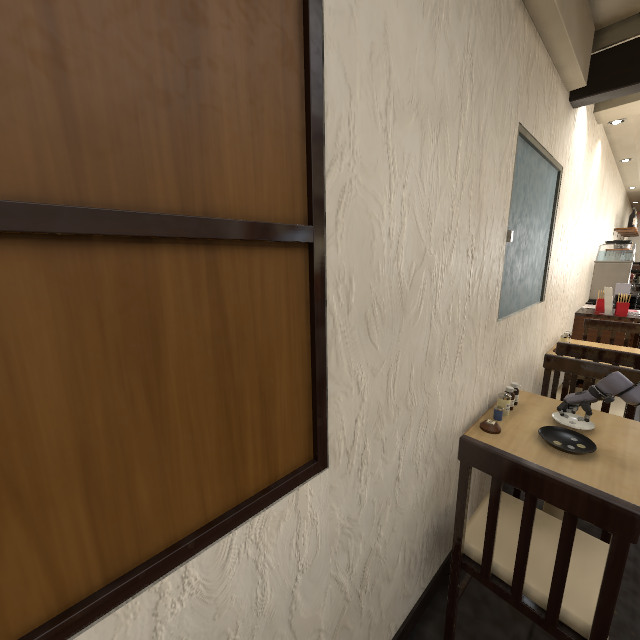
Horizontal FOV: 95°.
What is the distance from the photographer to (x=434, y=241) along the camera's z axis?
0.85 meters

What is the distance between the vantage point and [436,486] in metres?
1.13

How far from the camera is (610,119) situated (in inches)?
90.48

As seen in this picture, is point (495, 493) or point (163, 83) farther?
point (495, 493)

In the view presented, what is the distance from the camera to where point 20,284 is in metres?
0.31

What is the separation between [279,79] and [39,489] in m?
0.66

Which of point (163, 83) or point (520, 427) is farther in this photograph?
point (520, 427)

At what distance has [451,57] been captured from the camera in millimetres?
776

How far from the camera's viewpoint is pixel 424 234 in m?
0.81

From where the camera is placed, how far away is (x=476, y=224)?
1036 millimetres

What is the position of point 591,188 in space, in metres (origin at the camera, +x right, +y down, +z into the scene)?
(2.446, -1.185, 2.632)

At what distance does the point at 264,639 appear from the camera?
605mm

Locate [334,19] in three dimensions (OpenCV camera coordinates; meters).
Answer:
(0.025, -0.523, 0.508)

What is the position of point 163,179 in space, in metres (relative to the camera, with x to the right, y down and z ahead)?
(-0.206, -0.185, 0.385)

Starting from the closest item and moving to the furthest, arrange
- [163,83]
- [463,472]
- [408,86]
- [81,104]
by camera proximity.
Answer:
1. [81,104]
2. [163,83]
3. [408,86]
4. [463,472]

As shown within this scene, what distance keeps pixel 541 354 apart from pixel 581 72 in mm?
1670

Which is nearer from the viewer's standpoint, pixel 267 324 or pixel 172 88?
pixel 172 88

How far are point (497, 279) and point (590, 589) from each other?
3.456 feet

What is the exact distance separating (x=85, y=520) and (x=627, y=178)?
6.75 meters

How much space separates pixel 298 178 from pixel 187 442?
1.584 feet

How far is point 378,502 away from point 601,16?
2.42 metres

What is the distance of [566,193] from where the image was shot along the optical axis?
195.9 cm

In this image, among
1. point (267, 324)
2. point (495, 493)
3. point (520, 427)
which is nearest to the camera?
point (267, 324)
